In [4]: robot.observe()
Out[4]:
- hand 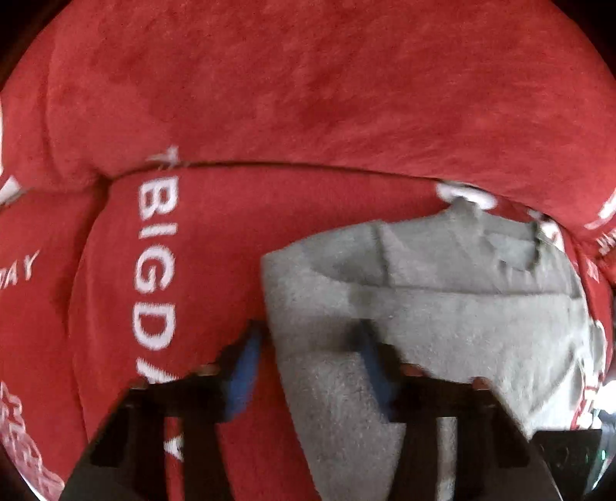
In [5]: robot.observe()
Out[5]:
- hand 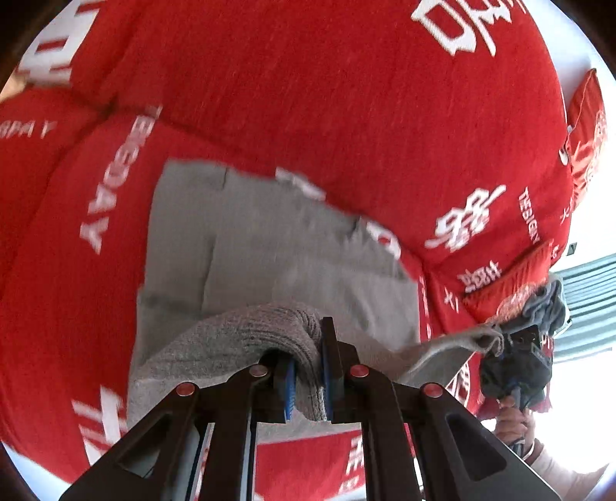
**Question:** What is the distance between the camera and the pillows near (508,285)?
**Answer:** 23.1 inches

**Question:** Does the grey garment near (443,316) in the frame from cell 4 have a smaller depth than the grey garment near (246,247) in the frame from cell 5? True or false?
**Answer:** true

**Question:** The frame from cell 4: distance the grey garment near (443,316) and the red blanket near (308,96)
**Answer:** 5.3 inches

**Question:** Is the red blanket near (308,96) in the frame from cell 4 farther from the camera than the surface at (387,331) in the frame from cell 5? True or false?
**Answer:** false

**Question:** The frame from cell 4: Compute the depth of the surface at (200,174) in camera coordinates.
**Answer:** 5.4 inches

